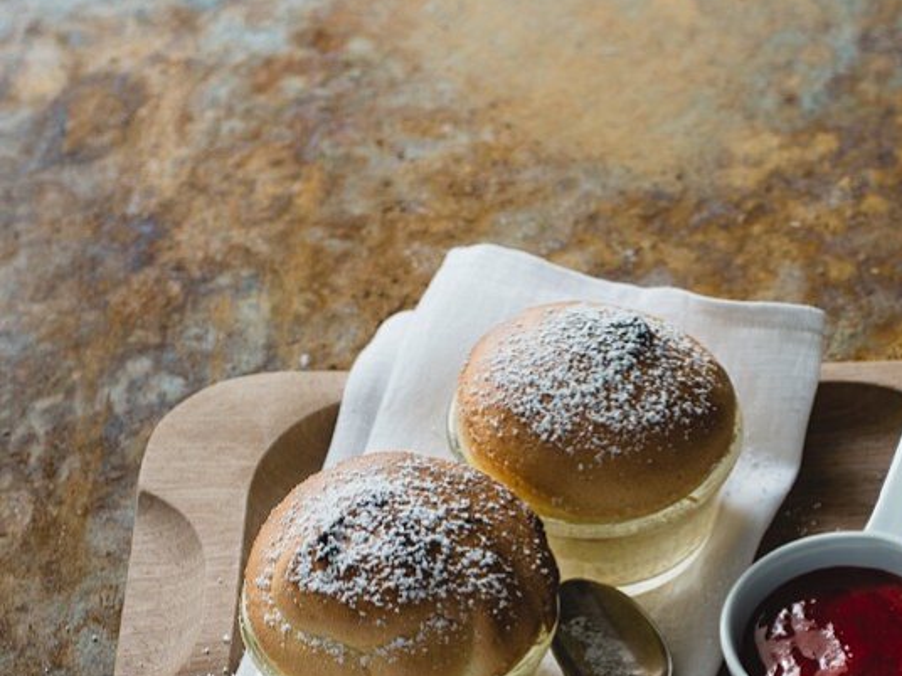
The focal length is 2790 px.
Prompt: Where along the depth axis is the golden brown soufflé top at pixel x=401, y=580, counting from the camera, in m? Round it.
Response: The camera is 0.75m from the golden brown soufflé top at pixel x=401, y=580.

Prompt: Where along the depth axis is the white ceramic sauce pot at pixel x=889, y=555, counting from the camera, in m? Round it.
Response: The camera is 0.80m from the white ceramic sauce pot at pixel x=889, y=555.

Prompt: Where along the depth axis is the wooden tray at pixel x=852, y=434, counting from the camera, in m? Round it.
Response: The camera is 0.89m from the wooden tray at pixel x=852, y=434.

